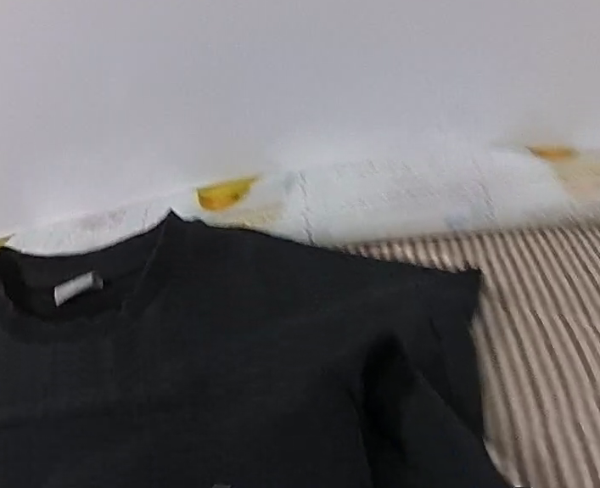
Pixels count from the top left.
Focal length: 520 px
Prompt: how far away is the point at column 296, row 304 from the camera in this shot
Answer in metres.
Response: Approx. 0.291 meters.

Prompt: camera distance: the point at column 263, row 453 less than the point at column 390, row 256?
Response: Yes.

Prompt: What's the camera's distance to the point at column 29, row 360 (metres)?
Response: Approx. 0.315 meters.

Prompt: What's the range from the camera to the point at column 187, row 20 (metres)?
Response: Approx. 0.319 meters.

Prompt: distance from camera to the point at column 474, row 63 (metres)?
Response: Approx. 0.315 meters.

